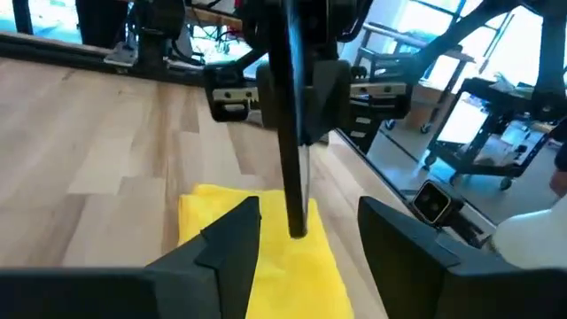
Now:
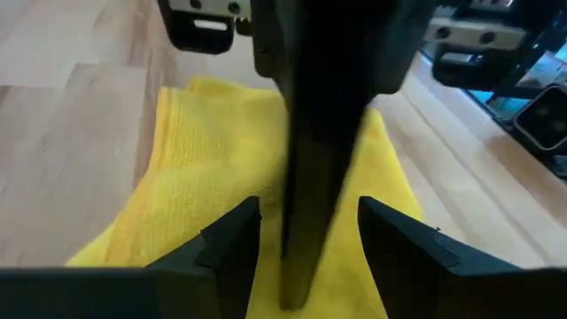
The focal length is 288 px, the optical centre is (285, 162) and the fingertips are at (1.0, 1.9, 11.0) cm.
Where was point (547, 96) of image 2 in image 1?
[426, 188]
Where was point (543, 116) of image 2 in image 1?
[427, 201]
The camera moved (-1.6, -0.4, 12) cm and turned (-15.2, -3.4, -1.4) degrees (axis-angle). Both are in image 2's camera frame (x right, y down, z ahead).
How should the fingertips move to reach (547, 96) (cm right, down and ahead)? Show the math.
Same point in image 1: (426, 188)
Lens distortion: small
With the camera's turn undone = (426, 188) rotated by (15.2, 3.4, 1.4) degrees = (450, 114)
Shift in x = 450 − 547 = -97 px
Pixels from centre = 450 − 285 = 165 px
Depth = (focal length × move right − pixels from centre × move ahead) ÷ shift = (288 × (-1.6) − 165 × 12) ÷ (-97) = (-460.8 − 1980) ÷ (-97) = -2440.8 ÷ (-97) = 25.2 cm
Right of the camera ≈ 23.2 cm
Down from the camera ≈ -5.9 cm
From the fingertips = (right, down, depth) − fingertips = (23.2, -5.9, 25.2) − (1.0, 1.9, 11.0) = (22.2, -7.8, 14.2) cm
Between the fingers? no
